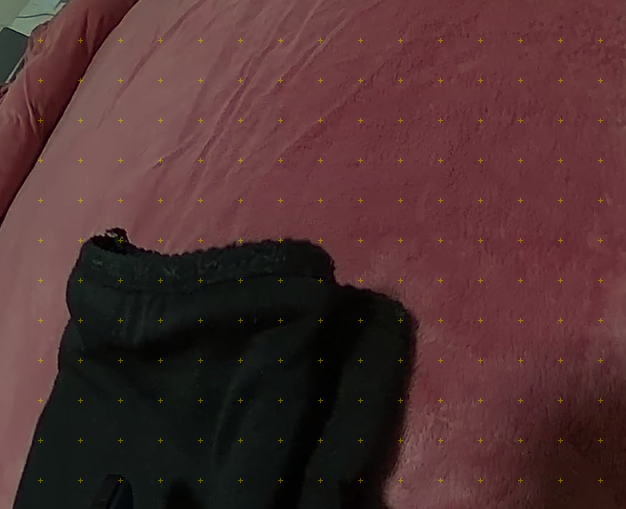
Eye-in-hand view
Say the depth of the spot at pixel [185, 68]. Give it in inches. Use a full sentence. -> The z-distance from the camera to the spot at pixel [185, 68] is 13 inches.
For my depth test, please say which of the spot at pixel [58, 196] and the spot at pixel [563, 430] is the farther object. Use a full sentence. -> Checking the spot at pixel [58, 196] against the spot at pixel [563, 430], the farther from the camera turns out to be the spot at pixel [58, 196].
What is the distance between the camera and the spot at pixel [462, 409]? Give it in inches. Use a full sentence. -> The camera sees the spot at pixel [462, 409] at a depth of 4 inches.
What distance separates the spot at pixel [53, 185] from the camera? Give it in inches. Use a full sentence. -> The camera sees the spot at pixel [53, 185] at a depth of 21 inches.
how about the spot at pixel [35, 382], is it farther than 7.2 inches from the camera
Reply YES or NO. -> YES
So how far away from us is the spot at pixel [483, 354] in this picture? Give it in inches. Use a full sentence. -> The camera is separated from the spot at pixel [483, 354] by 4 inches.
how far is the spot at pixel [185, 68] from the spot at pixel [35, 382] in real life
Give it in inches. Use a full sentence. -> The spot at pixel [35, 382] and the spot at pixel [185, 68] sit about 11 inches from each other.
